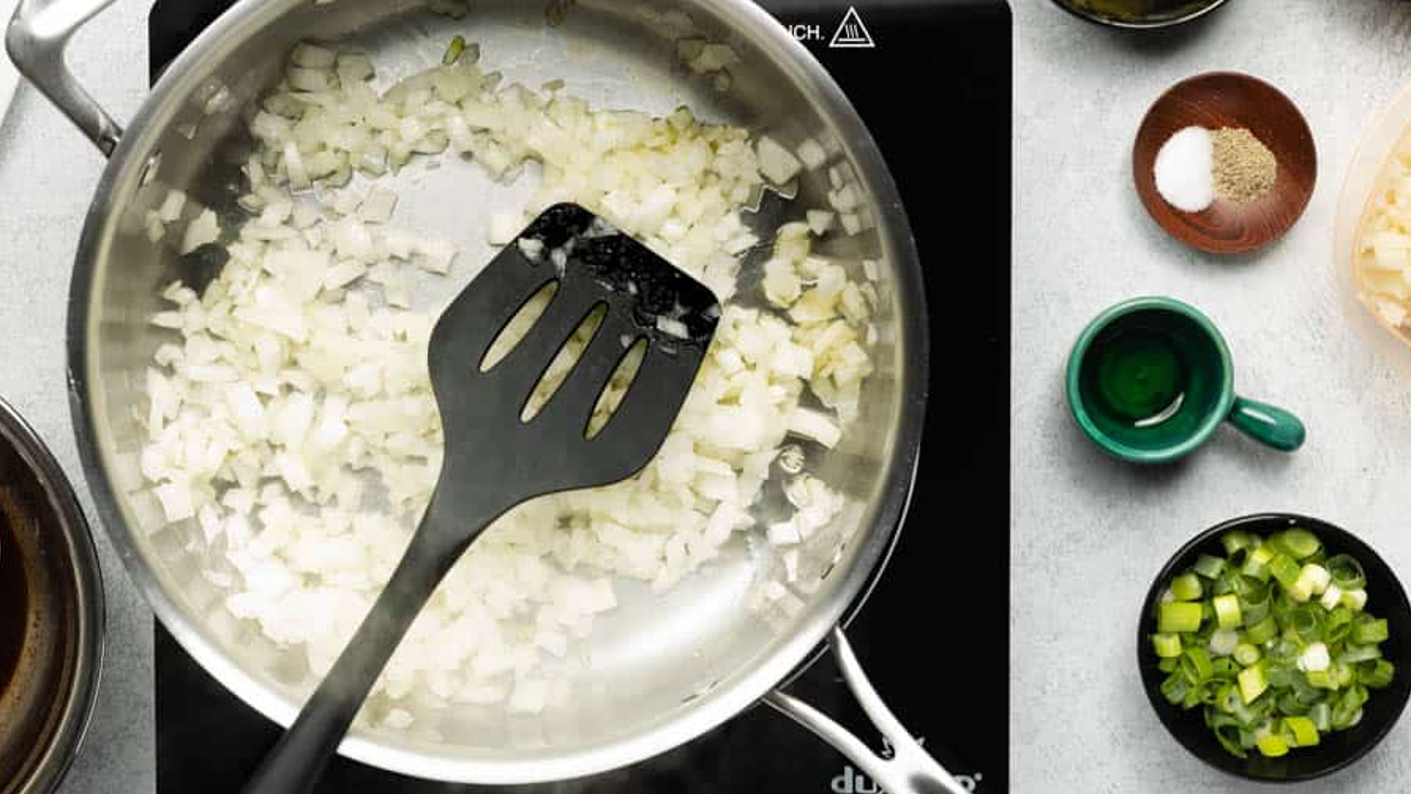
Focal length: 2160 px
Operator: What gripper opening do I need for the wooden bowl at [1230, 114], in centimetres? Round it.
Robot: 6 cm.
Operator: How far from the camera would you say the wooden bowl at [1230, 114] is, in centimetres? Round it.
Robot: 75 cm.
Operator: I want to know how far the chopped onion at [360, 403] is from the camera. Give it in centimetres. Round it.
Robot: 71 cm.
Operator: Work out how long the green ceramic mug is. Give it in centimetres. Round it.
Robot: 9 cm.
